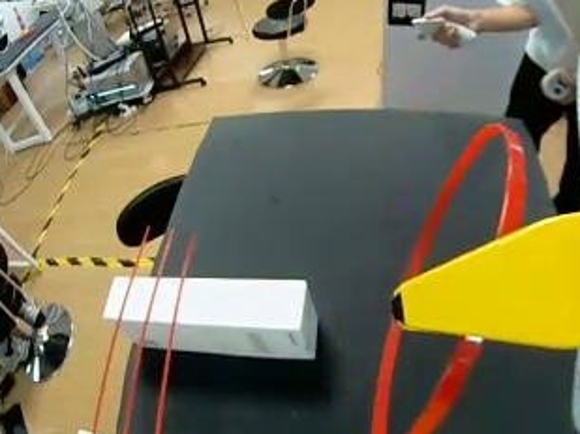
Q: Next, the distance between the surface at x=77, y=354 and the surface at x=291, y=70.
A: 6 feet
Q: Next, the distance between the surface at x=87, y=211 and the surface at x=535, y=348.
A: 7 feet
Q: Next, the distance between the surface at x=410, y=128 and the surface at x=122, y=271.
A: 5 feet
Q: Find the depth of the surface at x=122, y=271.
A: 6 feet
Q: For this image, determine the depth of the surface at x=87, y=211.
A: 7 feet
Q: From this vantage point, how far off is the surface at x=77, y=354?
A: 5 feet
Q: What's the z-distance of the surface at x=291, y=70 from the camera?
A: 8 feet
